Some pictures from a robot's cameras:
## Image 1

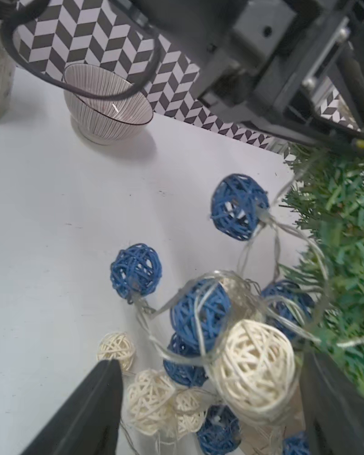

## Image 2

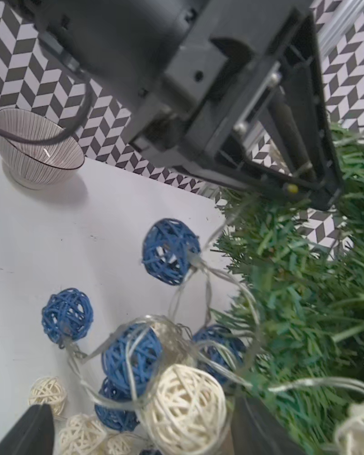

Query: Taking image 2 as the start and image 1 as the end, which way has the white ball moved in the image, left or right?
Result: Right.
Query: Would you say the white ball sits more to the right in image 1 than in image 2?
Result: Yes.
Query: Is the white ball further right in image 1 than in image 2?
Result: Yes.
